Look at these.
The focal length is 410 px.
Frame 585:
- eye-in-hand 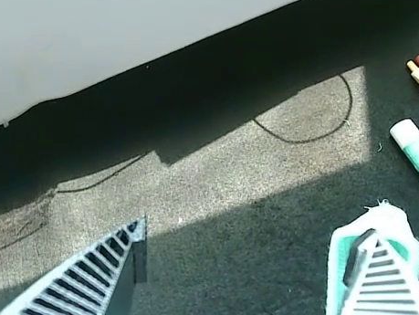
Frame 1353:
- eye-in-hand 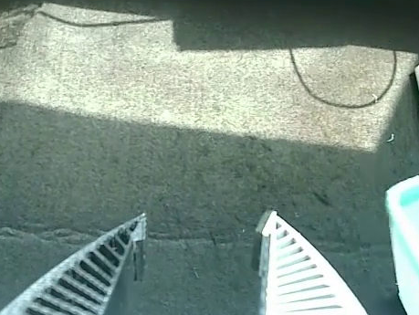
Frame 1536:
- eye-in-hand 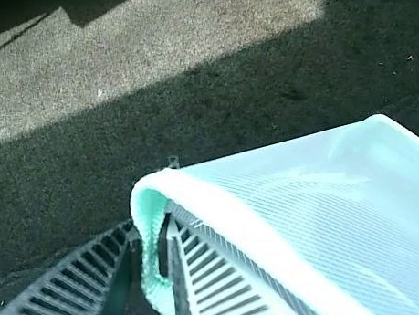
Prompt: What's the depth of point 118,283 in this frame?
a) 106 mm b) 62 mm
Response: a

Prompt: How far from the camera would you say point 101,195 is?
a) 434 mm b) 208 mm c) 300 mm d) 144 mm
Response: c

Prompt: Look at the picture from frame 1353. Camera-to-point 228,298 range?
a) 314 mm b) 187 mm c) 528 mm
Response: a

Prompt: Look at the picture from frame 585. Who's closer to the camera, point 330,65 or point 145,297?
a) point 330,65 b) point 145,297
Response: b

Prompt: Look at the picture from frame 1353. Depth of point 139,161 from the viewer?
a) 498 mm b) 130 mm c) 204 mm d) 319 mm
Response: d

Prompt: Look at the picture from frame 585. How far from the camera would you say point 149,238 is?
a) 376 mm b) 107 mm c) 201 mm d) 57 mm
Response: a

